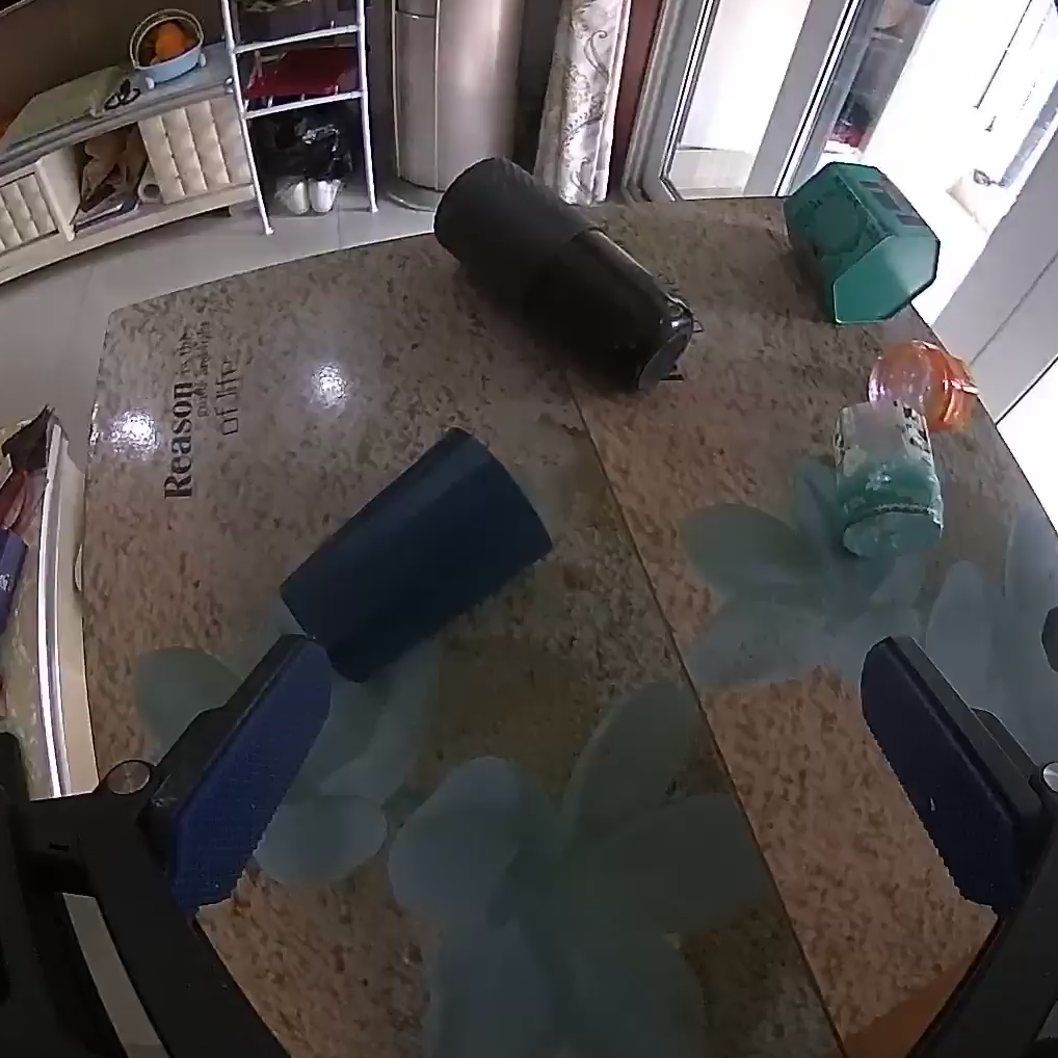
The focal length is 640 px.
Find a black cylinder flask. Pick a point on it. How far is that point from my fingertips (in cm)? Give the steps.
Where the fingertips would meet: at (605, 625), depth ~ 13.1 cm
Black cylinder flask: at (563, 288), depth ~ 36.6 cm
Forward = object depth - fingertip depth = 36.6 - 13.1 = 23.5 cm
Right of the fingertips ~ -2.5 cm
Down from the fingertips ~ -13.5 cm
Total distance = sqrt(forward**2 + right**2 + down**2) = sqrt(23.5**2 + (-2.5)**2 + (-13.5)**2) = 27.2 cm
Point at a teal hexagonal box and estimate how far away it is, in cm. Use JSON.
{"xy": [860, 257], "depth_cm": 41.1}
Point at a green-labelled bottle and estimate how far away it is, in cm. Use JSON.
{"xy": [891, 480], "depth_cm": 32.9}
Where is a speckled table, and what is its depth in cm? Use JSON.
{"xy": [433, 392], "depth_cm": 38.5}
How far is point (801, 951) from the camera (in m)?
0.243
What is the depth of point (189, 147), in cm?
125.3
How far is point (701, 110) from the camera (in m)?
1.597
